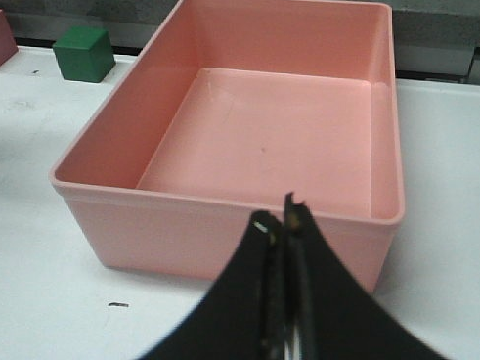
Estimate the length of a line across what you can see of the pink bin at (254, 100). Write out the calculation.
Physical size ≈ 23.8 cm
Opposite edges: (83, 129), (399, 148)
Size in the image = √((399 − 83)² + (148 − 129)²) = 317 px
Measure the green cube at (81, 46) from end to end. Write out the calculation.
Physical size ≈ 7.1 cm
Opposite edges: (76, 27), (91, 81)
Size in the image = √((91 − 76)² + (81 − 27)²) = 56 px
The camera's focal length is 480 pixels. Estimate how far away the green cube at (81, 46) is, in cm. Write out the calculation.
Depth = focal length × physical size / size in the image = 480 × 7.1 / 56 = 60.9 cm
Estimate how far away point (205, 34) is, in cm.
58.8
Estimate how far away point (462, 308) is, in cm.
36.3
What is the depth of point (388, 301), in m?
0.37
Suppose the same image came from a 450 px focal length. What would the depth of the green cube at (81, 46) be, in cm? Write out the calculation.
Depth = focal length × physical size / size in the image = 450 × 7.1 / 56 = 57.1 cm
